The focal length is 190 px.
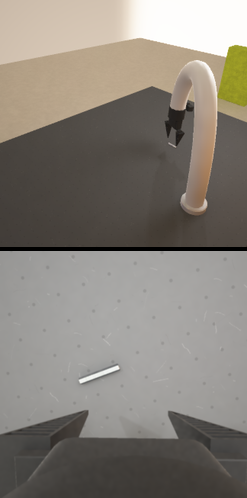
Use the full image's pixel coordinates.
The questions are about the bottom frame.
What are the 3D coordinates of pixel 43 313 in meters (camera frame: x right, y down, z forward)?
(-0.087, -0.066, 0.201)

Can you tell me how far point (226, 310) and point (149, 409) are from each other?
13.6 cm

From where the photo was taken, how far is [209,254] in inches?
7.50

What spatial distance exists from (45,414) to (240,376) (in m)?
0.224

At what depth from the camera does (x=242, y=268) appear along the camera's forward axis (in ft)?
0.628

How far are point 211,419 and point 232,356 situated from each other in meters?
0.075

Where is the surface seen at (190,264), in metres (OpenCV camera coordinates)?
(0.069, -0.114, 0.192)

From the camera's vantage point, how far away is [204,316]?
19.8 centimetres

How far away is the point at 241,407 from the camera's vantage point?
21.0 cm

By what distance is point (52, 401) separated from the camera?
0.214 m

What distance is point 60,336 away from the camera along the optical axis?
0.670ft

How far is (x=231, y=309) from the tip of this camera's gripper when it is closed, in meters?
0.155

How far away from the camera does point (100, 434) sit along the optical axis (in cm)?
21.8

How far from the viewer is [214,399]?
0.210 meters

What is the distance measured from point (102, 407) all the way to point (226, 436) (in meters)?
0.148

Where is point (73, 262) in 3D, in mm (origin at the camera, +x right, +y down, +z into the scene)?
(-53, -118, 194)

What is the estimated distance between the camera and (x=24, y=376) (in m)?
0.211

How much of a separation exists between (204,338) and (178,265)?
8.0cm

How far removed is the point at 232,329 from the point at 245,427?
0.113 m
